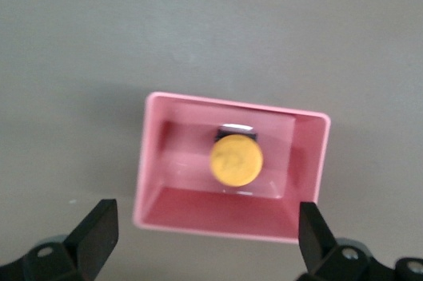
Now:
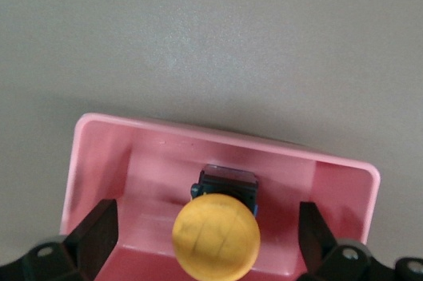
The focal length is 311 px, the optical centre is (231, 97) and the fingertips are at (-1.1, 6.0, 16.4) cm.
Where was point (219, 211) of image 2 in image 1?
[237, 143]
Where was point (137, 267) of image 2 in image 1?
[178, 196]
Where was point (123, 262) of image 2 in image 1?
[168, 194]
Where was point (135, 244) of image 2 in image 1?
[174, 184]
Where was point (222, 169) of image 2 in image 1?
[232, 128]
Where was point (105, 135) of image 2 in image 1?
[159, 106]
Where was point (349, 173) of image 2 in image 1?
[313, 122]
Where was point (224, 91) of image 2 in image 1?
[230, 75]
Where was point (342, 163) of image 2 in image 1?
[307, 114]
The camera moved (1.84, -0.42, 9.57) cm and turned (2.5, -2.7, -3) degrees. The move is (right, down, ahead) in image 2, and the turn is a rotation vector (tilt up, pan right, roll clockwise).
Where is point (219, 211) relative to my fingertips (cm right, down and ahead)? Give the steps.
In image 1: (237, 143)
Lens distortion: small
Without the rotation = (237, 143) rotated by (-2.5, 2.7, 3) degrees = (249, 158)
Shift in y = 158 - 211 = -53 px
Pixels from centre = 158 - 97 = 61 px
Depth = (focal length * move down - pixels from centre * move ahead) / shift = (311 * (-0.42) - 61 * 9.57) / (-53) = (-130.62 - 583.77) / (-53) = -714.39 / (-53) = 13.5 cm
Right of the camera = (x - centre x) * depth / focal length = (219 - 231) * 13.5 / 311 = -0.5 cm
Down from the camera = (y - centre y) * depth / focal length = (211 - 97) * 13.5 / 311 = 4.9 cm
Offset = (right, down, depth) - fingertips = (-0.5, 4.9, 13.5) - (-1.1, 6.0, 16.4) = (0.6, -1.1, -2.9) cm
Between the fingers? maybe
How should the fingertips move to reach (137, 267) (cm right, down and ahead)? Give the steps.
In image 1: (178, 196)
Lens distortion: small
Without the rotation = (178, 196) rotated by (-2.5, 2.7, 3) degrees = (187, 208)
Shift in y = 208 - 267 = -59 px
Pixels from centre = 208 - 97 = 111 px
Depth = (focal length * move down - pixels from centre * move ahead) / shift = (311 * (-0.42) - 111 * 9.57) / (-59) = (-130.62 - 1062.27) / (-59) = -1192.89 / (-59) = 20.2 cm
Right of the camera ≈ -6.2 cm
Down from the camera ≈ 11.2 cm
Offset = (right, down, depth) - fingertips = (-6.2, 11.2, 20.2) - (-1.1, 6.0, 16.4) = (-5.1, 5.2, 3.8) cm
Between the fingers? no
